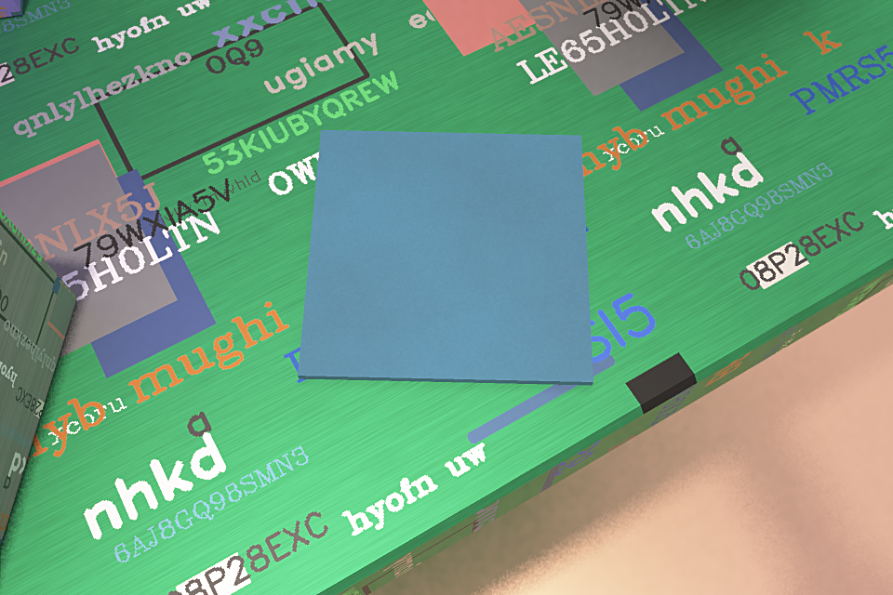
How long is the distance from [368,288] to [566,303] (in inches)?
1.99

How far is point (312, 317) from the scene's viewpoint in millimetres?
229

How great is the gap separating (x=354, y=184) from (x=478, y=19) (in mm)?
69

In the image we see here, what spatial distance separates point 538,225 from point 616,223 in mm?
22

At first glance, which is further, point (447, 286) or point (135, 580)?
point (447, 286)

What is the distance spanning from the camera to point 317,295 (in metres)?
0.232

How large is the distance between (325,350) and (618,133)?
103 mm

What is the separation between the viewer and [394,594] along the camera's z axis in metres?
1.028

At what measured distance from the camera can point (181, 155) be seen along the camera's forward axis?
0.252 meters

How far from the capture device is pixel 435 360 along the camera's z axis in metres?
0.224

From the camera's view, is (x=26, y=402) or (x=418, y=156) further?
(x=418, y=156)

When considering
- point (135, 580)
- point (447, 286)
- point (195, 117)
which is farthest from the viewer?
point (195, 117)

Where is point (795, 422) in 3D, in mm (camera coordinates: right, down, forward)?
(429, 154, 1115)

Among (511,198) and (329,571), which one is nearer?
(329,571)

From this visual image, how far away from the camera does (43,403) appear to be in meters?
0.220

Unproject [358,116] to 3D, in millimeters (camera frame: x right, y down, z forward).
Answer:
(-25, -51, 258)

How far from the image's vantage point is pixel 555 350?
0.741 feet

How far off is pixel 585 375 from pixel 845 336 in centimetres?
105.5

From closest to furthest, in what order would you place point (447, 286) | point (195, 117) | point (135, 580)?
1. point (135, 580)
2. point (447, 286)
3. point (195, 117)

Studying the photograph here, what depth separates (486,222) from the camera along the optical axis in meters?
0.241

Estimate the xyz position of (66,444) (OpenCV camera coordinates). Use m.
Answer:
(-0.091, 0.035, 0.218)

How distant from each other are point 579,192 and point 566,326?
40mm

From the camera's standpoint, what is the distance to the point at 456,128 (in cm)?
25.6
